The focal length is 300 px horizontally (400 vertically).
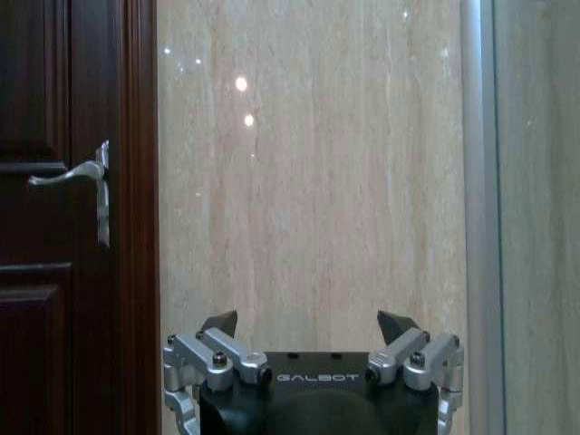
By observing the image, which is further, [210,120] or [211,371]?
[210,120]

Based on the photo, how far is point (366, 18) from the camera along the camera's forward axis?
1.603ft

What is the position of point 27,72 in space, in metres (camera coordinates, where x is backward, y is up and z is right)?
(-0.523, 0.198, -0.479)

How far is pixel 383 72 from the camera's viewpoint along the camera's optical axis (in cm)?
49.0

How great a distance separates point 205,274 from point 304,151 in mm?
213

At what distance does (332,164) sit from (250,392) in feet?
1.265

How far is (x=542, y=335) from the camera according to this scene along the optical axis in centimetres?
51.2

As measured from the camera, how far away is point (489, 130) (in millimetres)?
471

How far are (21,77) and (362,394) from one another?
2.297 ft

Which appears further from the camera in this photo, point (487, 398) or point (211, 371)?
point (487, 398)

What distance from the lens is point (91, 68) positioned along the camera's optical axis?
0.533 metres

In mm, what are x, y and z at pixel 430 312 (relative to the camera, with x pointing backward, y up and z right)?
(-488, -117, 230)

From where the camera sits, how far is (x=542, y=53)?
51.7 centimetres

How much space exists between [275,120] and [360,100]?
144mm

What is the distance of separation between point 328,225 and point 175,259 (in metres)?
0.242

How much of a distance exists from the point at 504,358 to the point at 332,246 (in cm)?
30.2

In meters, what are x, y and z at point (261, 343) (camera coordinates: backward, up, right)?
(-0.456, -0.145, -0.050)

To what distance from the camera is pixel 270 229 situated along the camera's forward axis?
46.2cm

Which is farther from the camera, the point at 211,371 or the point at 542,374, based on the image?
the point at 542,374

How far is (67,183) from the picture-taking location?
48.4 centimetres

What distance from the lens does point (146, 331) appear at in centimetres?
42.0
